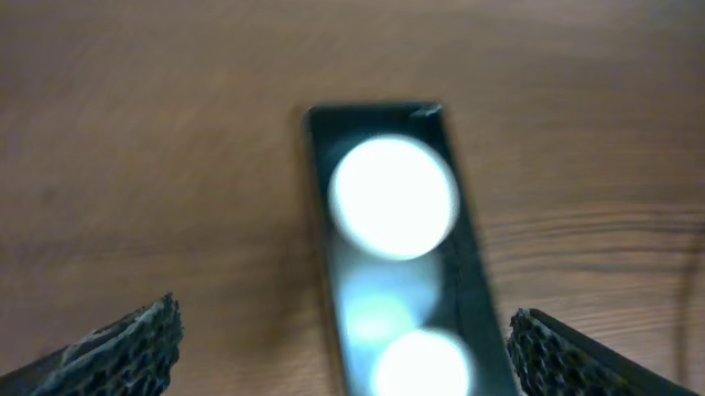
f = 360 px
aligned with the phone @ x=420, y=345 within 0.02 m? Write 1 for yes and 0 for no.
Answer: 0
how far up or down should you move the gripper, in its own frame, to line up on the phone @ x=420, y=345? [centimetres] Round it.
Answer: down: 4 cm
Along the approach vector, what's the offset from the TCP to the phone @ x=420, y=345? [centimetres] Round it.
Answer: 3 cm
